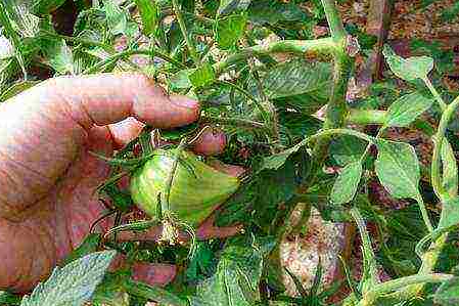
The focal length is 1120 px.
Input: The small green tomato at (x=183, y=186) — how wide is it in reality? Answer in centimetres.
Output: 3.1 centimetres
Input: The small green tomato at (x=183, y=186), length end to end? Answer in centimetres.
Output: Maybe 4.7 centimetres.
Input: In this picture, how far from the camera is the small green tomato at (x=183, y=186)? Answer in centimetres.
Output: The camera is 50.7 centimetres from the small green tomato at (x=183, y=186).
